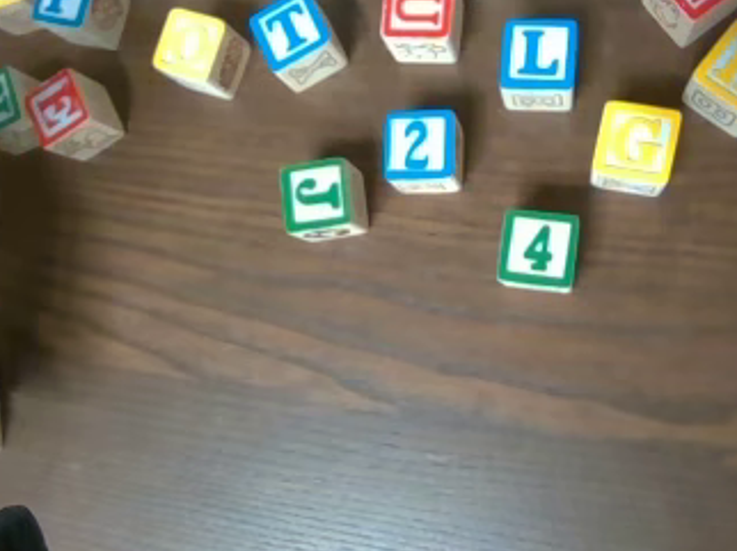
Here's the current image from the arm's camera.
Would moving the gripper rightward in the image take it from the green block @ (534, 266) toward the cube @ (326, 211)?
No.

To crop away whatever lies beyond the cube @ (326, 211), on the side opposite the green block @ (534, 266), which edge of the image would you trim, left or right?
Left.

